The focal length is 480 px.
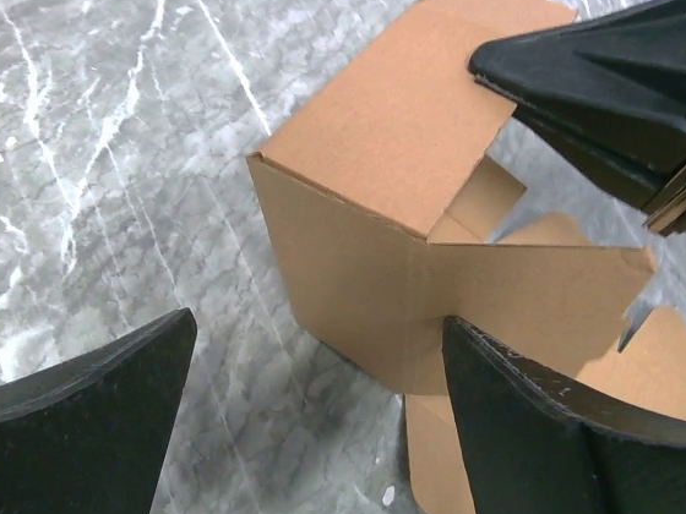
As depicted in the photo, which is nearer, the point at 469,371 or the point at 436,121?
the point at 469,371

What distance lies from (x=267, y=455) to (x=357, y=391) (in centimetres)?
4.9

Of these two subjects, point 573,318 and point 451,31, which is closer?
point 573,318

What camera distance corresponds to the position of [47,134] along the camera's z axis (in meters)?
0.218

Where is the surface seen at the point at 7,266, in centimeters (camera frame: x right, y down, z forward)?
(-13.7, 0.4, 19.2)

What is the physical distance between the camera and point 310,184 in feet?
0.478

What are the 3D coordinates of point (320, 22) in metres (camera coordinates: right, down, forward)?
(-0.014, -0.148, 0.305)

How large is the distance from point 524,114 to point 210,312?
15.1cm

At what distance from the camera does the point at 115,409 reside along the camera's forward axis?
97 mm

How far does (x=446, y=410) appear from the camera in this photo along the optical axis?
222 mm

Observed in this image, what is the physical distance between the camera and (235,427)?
0.648 feet

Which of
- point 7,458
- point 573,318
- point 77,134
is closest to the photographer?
point 7,458

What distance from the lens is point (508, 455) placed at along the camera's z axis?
93 mm

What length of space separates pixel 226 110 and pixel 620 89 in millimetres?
183

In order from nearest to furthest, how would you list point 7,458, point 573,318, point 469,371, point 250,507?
point 7,458, point 469,371, point 573,318, point 250,507

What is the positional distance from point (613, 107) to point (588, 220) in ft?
0.613

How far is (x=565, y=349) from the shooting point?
0.154m

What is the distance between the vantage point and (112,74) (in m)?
0.241

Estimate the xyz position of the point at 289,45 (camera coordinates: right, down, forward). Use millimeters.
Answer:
(-32, -126, 288)

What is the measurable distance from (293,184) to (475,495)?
9.9 cm

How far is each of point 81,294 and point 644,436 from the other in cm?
20.1

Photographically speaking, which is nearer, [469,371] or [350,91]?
[469,371]

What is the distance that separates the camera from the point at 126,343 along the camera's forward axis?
0.366 feet
